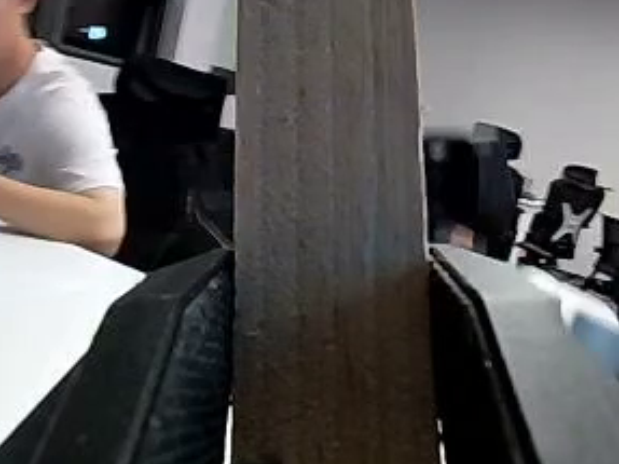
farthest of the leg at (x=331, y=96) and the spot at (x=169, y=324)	The leg at (x=331, y=96)
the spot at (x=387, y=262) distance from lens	3.7 inches
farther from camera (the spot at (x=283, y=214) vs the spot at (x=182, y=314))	The spot at (x=283, y=214)
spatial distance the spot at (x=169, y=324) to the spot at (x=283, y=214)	1.1 inches
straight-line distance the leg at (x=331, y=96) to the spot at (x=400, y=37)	0.6 inches
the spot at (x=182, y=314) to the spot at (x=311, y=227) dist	1.1 inches
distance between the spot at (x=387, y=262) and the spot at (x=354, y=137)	0.8 inches
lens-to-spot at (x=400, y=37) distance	4.0 inches
